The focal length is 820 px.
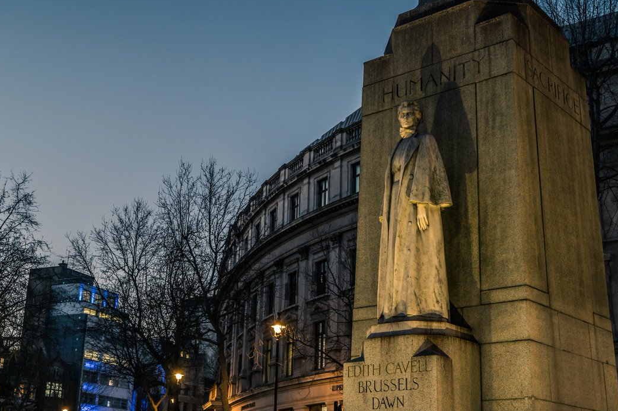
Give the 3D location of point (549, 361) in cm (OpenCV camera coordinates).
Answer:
(271, 176, 916)

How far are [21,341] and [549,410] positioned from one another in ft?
105

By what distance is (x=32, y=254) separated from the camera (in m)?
35.3

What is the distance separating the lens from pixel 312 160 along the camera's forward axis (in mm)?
52281

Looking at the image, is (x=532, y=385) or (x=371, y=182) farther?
(x=371, y=182)

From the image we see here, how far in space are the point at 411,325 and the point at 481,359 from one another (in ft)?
3.08

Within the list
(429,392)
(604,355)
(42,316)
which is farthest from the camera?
(42,316)

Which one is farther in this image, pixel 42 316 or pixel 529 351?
pixel 42 316

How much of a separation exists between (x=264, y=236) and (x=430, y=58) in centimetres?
4658

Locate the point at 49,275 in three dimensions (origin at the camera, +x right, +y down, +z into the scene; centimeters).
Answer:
(-1335, 360, 4223)

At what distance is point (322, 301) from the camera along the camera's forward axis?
4756 cm

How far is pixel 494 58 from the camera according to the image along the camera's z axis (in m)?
10.4

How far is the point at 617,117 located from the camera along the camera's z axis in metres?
36.5

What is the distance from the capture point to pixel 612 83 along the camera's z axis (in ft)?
111

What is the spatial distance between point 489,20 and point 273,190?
47.3 meters

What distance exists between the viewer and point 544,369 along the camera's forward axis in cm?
901

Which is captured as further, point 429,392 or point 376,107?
point 376,107

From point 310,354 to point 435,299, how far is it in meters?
39.9

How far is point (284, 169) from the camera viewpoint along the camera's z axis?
56.6m

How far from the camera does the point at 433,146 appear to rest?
971cm

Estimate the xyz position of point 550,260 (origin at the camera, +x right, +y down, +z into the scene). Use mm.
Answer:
(2924, 669, 9852)

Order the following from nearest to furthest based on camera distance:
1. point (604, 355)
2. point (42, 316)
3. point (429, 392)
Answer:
1. point (429, 392)
2. point (604, 355)
3. point (42, 316)

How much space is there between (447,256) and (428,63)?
9.19 feet
